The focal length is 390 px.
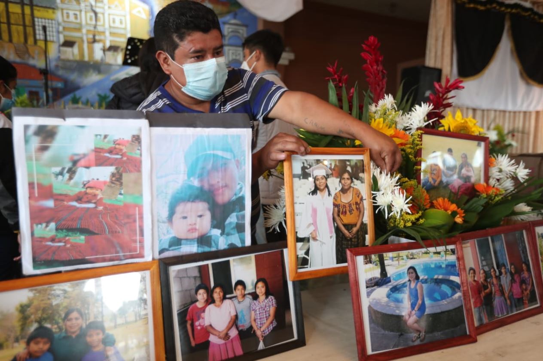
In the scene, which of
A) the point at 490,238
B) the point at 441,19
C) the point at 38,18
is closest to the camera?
the point at 490,238

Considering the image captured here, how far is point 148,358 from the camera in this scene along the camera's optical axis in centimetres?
64

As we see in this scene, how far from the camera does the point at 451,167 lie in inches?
41.4

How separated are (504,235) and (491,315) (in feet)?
0.70

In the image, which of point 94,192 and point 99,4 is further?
point 99,4

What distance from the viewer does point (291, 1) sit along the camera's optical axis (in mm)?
3500

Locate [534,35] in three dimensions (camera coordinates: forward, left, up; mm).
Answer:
(5523, -3748, 2065)

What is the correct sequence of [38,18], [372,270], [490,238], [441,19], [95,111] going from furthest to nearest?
[441,19]
[38,18]
[490,238]
[372,270]
[95,111]

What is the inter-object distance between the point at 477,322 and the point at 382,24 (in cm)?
620

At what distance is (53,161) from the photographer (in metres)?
0.62

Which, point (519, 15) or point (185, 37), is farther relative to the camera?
point (519, 15)

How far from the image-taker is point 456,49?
4.85 m

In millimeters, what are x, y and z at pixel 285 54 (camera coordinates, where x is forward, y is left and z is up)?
(4871, -175, 1589)

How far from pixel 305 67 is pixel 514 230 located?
15.1 feet

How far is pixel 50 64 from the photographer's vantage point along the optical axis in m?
3.15

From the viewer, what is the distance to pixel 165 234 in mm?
702

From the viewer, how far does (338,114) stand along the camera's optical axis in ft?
2.90

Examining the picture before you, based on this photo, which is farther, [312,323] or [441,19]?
[441,19]

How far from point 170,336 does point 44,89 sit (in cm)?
314

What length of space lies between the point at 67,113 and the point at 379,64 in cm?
79

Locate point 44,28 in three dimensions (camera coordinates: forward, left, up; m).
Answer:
(3.11, 1.82, 1.22)

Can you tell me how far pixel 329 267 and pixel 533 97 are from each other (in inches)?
253

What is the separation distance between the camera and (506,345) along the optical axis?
0.82m
